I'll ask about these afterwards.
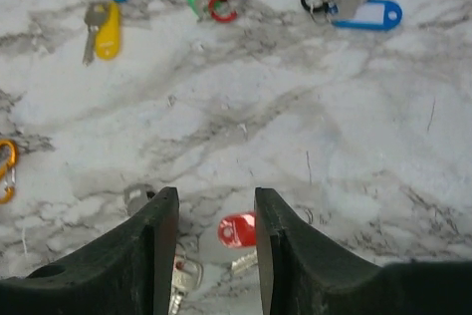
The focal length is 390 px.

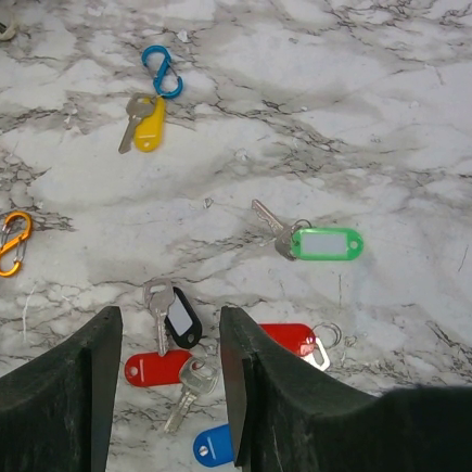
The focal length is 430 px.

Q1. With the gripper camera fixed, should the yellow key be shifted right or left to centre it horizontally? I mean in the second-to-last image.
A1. right

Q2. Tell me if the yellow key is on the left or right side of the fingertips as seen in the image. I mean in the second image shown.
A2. left

